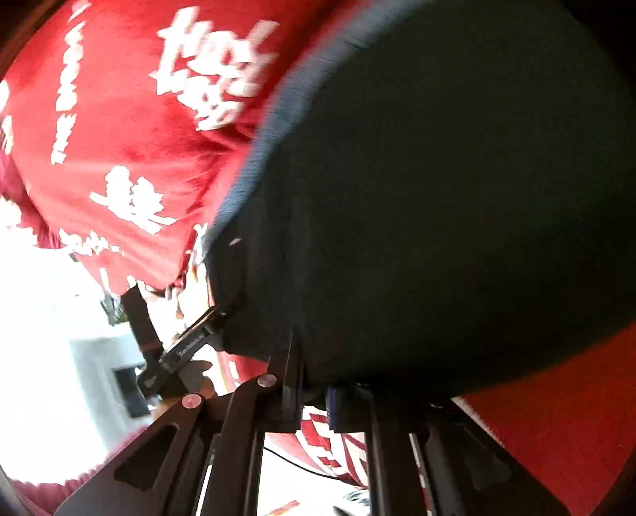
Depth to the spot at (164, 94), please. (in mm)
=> 203 mm
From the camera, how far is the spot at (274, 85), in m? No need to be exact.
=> 0.23 m
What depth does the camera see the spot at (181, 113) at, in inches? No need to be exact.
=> 10 in
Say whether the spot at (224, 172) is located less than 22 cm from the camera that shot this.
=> Nope
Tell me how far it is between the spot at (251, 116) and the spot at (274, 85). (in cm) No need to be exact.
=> 6 cm
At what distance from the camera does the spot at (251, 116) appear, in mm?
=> 273 mm
